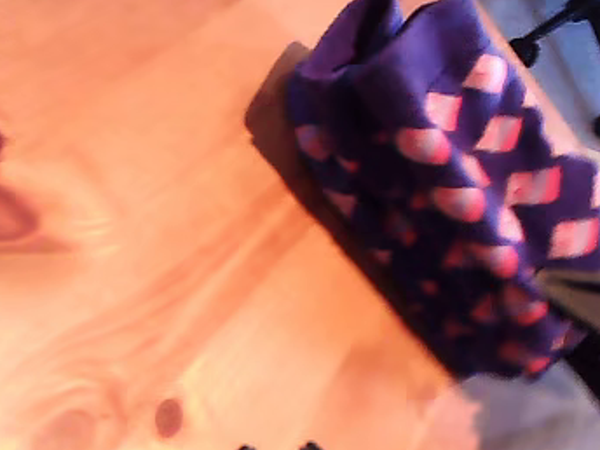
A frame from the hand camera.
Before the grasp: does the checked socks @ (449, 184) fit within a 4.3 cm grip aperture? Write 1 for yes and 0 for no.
0
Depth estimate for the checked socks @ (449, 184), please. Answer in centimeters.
30 cm.
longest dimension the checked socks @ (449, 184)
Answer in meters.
0.17 m.
